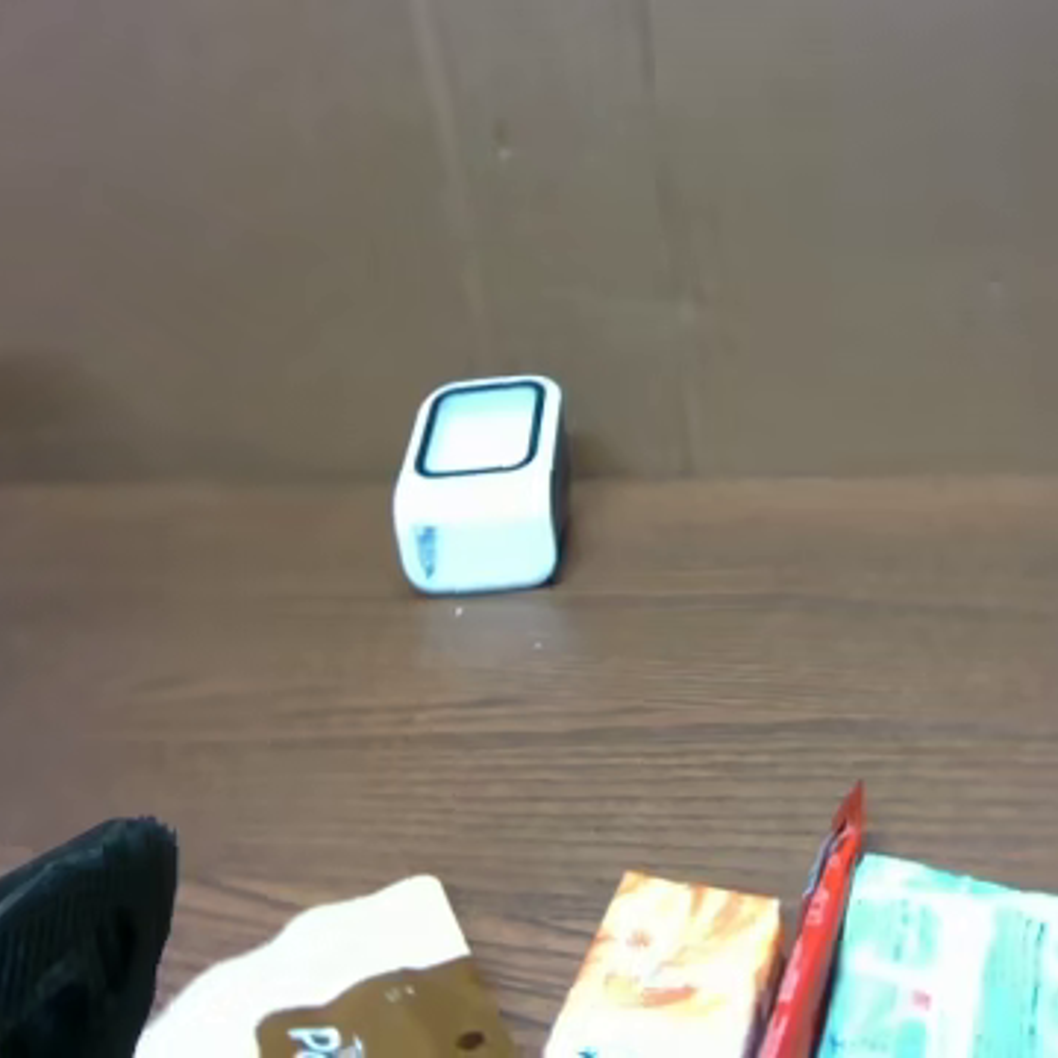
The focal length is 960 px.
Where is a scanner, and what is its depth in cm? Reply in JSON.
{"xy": [486, 483], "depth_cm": 52.0}
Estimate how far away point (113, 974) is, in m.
0.085
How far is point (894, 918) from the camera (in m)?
0.276
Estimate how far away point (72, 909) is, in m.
0.079
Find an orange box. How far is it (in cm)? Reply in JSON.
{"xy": [659, 956], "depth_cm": 27.4}
